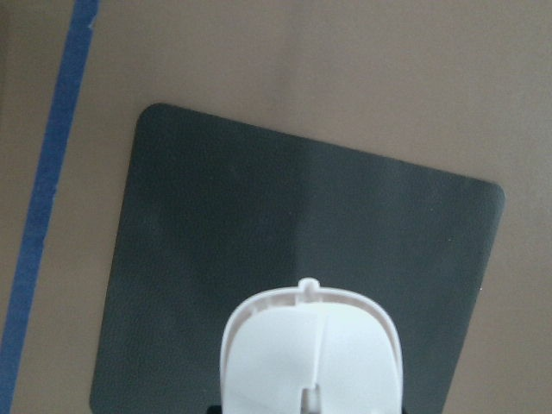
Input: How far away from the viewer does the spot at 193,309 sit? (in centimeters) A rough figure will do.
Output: 21
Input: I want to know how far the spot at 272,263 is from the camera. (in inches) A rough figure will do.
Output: 9
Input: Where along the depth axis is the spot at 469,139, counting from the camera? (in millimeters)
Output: 227
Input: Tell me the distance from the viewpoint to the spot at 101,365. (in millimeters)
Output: 210
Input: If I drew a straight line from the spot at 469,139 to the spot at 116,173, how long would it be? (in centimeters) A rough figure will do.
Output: 19
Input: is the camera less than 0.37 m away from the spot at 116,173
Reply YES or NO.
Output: YES
